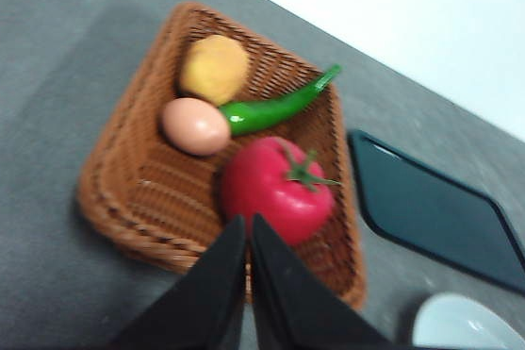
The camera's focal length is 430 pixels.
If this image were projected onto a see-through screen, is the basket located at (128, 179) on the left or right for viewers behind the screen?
Right.

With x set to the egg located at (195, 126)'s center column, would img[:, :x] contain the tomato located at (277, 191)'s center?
No.

